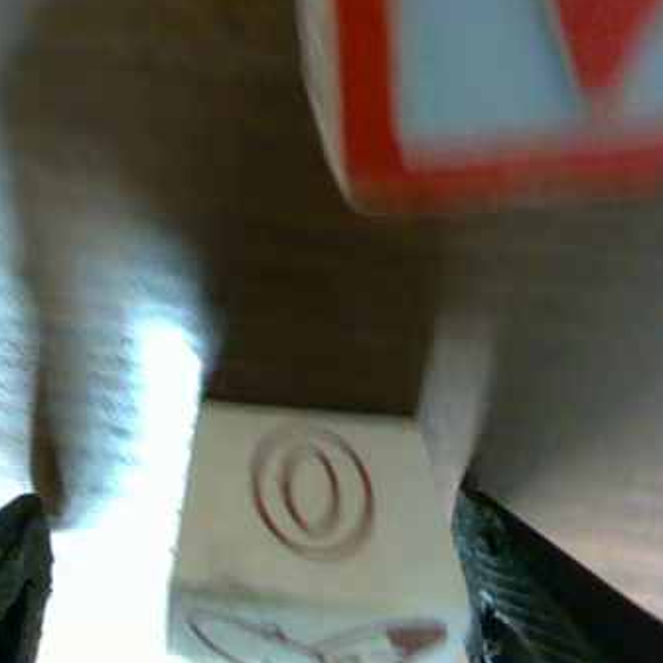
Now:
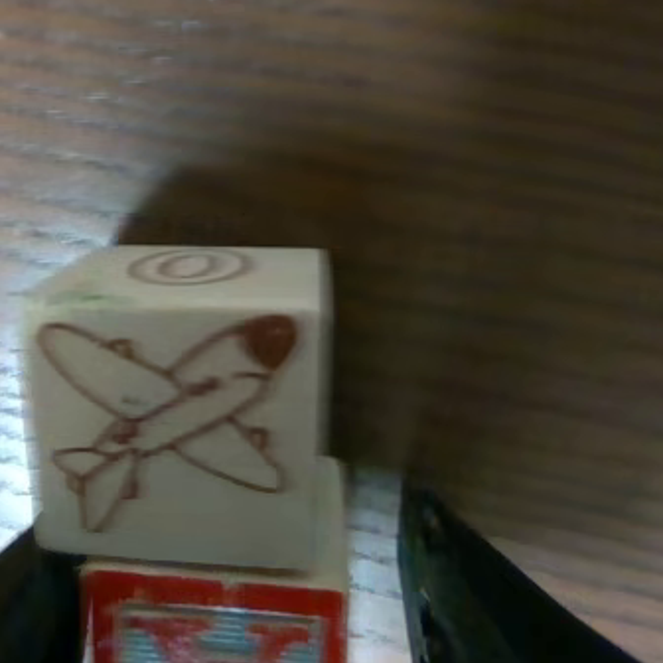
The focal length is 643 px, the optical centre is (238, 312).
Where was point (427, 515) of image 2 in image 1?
on the gripper
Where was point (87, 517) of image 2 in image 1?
moved
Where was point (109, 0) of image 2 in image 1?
out of view
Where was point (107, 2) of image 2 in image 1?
out of view
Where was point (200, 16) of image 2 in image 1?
out of view
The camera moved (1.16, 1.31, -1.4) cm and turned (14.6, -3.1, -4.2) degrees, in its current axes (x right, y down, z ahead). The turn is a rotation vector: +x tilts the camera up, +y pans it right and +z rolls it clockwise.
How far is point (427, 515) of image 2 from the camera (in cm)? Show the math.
Same point in image 1: it moves with the camera, so can't triangulate
Estimated depth: about 8.4 cm
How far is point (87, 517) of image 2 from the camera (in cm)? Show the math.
Same point in image 1: it moved, so can't triangulate
Estimated depth: about 6.8 cm
